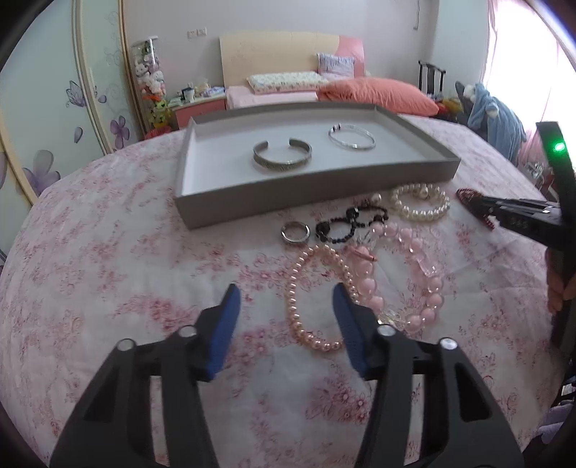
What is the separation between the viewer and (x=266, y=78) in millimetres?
1530

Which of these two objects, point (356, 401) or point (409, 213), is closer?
point (356, 401)

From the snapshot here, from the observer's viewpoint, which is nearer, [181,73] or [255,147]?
[255,147]

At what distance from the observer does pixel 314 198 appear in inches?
7.44

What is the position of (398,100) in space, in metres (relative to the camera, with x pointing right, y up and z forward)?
(0.660, 0.794, 1.010)

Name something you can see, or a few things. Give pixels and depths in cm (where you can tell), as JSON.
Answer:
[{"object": "grey tray", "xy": [317, 187], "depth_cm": 18.0}, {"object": "dark red bead bracelet", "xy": [468, 201]}, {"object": "big-bead pink bracelet", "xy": [413, 277]}, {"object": "silver cuff", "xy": [282, 158]}, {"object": "white pearl bracelet", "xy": [419, 201]}, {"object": "silver ring", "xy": [295, 232]}]

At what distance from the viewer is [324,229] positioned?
0.544 feet

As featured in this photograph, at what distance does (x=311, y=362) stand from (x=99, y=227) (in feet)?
0.793

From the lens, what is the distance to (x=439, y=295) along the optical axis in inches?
4.75

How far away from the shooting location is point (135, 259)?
15.2 centimetres

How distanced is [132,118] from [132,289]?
83.79 inches

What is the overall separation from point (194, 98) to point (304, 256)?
2.001 metres

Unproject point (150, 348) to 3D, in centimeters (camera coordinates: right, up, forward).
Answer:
(-4.9, -4.1, 6.1)

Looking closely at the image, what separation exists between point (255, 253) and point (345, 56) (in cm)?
249.6

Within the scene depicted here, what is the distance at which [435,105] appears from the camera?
1040 mm

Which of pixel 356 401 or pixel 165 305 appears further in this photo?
pixel 165 305

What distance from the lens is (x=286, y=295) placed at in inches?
5.40

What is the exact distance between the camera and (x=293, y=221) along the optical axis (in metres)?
0.175
